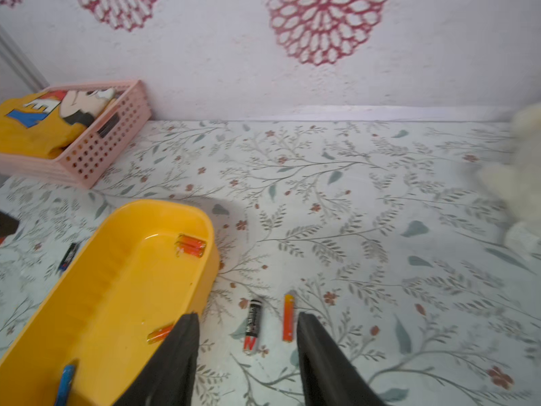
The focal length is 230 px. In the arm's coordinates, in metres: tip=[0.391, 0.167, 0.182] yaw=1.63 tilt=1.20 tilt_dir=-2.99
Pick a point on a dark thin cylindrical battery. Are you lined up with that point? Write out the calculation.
Dark thin cylindrical battery: at (255, 303)
Spot straight below the gripper: (287, 376)
Error right in the image ~ -0.027 m
Error up in the image ~ 0.061 m
Image right, in the arm's axes = (cos(yaw), sin(yaw)) = (cos(1.63), sin(1.63)) = (-0.059, 0.998)
Image up, in the arm's axes = (-sin(yaw), cos(yaw)) = (-0.998, -0.059)
Move = error right * image right + error up * image up = -0.027 * (-0.059, 0.998) + 0.061 * (-0.998, -0.059) = (-0.059, -0.031) m
New position = tip + move = (0.391, 0.167) + (-0.059, -0.031) = (0.332, 0.136) m
Length of the move = sqrt((-0.059)**2 + (-0.031)**2) = 0.067 m
Lined up (within 0.02 m)? 0.067 >= 0.02, so no
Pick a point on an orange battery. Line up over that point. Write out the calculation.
Orange battery: at (289, 298)
Spot straight below the gripper: (287, 376)
Error right in the image ~ 0.010 m
Error up in the image ~ 0.066 m
Image right, in the arm's axes = (cos(yaw), sin(yaw)) = (cos(1.63), sin(1.63)) = (-0.059, 0.998)
Image up, in the arm's axes = (-sin(yaw), cos(yaw)) = (-0.998, -0.059)
Move = error right * image right + error up * image up = 0.010 * (-0.059, 0.998) + 0.066 * (-0.998, -0.059) = (-0.066, 0.006) m
New position = tip + move = (0.391, 0.167) + (-0.066, 0.006) = (0.325, 0.173) m
Length of the move = sqrt((-0.066)**2 + 0.006**2) = 0.066 m
Already lined up (within 0.02 m)? 0.066 >= 0.02, so no
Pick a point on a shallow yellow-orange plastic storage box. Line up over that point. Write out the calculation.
Shallow yellow-orange plastic storage box: at (126, 288)
Spot straight below the gripper: (287, 376)
Error right in the image ~ -0.204 m
Error up in the image ~ 0.091 m
Image right, in the arm's axes = (cos(yaw), sin(yaw)) = (cos(1.63), sin(1.63)) = (-0.059, 0.998)
Image up, in the arm's axes = (-sin(yaw), cos(yaw)) = (-0.998, -0.059)
Move = error right * image right + error up * image up = -0.204 * (-0.059, 0.998) + 0.091 * (-0.998, -0.059) = (-0.079, -0.209) m
New position = tip + move = (0.391, 0.167) + (-0.079, -0.209) = (0.312, -0.042) m
Length of the move = sqrt((-0.079)**2 + (-0.209)**2) = 0.223 m
Already lined up (within 0.02 m)? 0.223 >= 0.02, so no
